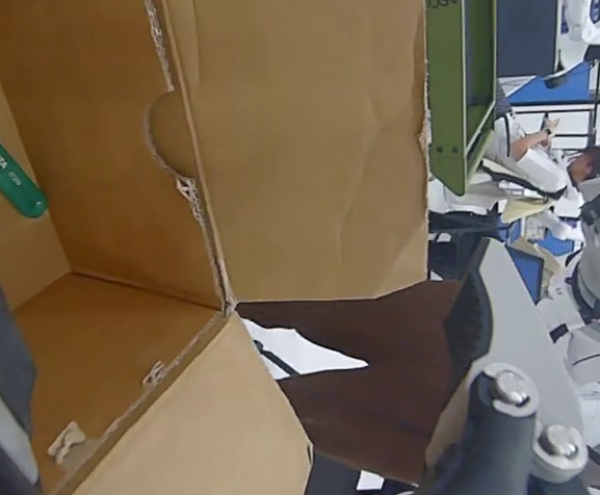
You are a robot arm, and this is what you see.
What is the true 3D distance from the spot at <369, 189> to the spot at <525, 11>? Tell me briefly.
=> Just about 1.125 metres.
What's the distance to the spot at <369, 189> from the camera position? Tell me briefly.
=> 0.271 metres.
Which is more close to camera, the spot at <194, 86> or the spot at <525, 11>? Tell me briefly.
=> The spot at <194, 86> is nearer the lens.
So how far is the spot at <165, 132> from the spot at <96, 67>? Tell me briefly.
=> Somewhere around 0.055 metres.
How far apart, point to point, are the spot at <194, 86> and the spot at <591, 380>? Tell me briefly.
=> It's about 0.360 metres.
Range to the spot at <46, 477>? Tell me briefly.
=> Approximately 0.211 metres.
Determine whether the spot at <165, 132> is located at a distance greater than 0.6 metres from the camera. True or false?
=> False.
